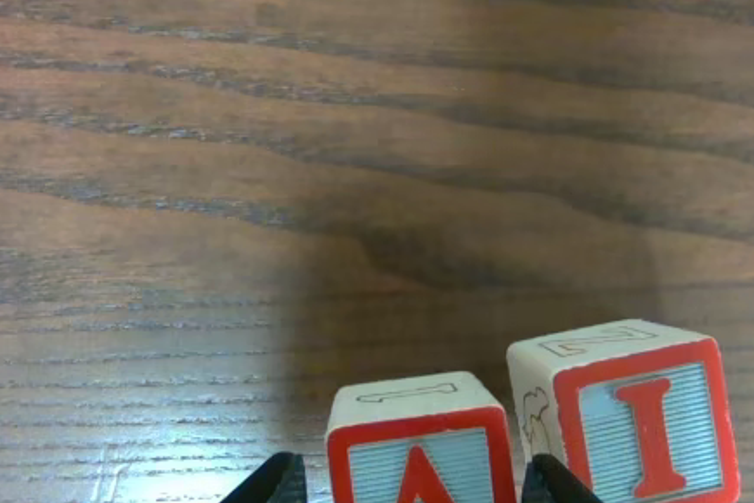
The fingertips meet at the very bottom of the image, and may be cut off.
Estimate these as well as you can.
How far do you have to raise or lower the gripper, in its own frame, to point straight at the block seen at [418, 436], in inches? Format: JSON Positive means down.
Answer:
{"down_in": -0.4}
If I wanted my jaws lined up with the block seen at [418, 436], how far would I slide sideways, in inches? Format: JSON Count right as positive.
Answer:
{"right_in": 0.1}
